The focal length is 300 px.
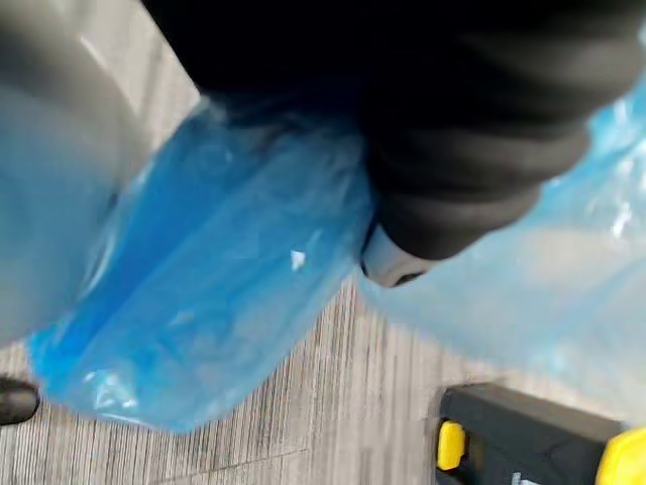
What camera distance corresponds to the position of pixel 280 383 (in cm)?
64.2

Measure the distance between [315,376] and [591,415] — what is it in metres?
0.678

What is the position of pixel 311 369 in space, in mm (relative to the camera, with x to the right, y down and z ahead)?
(-46, 260, 679)

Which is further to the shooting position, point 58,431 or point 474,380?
point 474,380

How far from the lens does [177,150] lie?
0.258 feet

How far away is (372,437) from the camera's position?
772mm

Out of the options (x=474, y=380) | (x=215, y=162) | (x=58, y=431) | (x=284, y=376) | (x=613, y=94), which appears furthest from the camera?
(x=474, y=380)

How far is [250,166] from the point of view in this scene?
0.073 metres

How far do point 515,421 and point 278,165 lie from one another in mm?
878

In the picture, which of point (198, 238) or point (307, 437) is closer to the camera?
point (198, 238)

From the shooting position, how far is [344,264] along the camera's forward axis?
8.6 centimetres

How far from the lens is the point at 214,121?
0.240ft

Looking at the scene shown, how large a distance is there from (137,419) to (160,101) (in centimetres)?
56.9

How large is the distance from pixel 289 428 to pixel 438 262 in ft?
2.291

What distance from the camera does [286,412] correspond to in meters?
0.649

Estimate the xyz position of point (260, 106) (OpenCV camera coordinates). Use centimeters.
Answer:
(-1.6, -3.2, 6.8)

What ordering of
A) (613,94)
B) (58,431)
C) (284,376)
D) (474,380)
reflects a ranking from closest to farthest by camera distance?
(613,94) < (58,431) < (284,376) < (474,380)

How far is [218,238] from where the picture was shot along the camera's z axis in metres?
0.081

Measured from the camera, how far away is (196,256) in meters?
0.084

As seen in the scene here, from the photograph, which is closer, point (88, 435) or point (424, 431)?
point (88, 435)

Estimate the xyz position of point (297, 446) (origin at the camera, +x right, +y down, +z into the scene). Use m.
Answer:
(-0.075, 0.419, 0.663)
